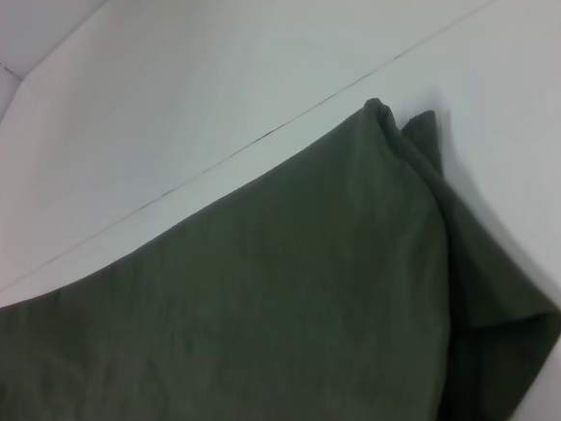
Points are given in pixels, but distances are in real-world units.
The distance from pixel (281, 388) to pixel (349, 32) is 27.5 cm.
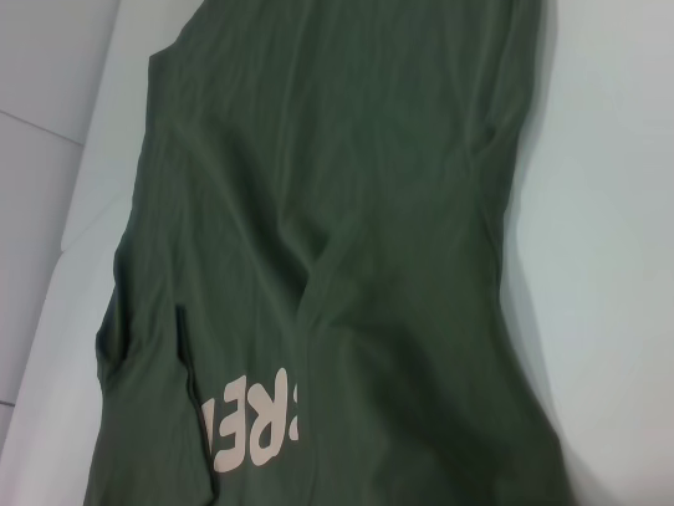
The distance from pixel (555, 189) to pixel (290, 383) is 17.3 cm.
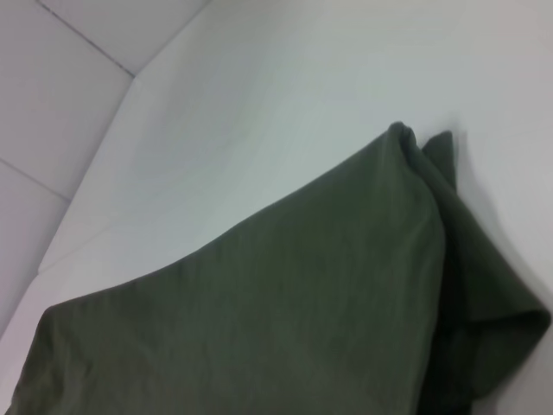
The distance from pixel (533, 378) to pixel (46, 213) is 102.5 cm.
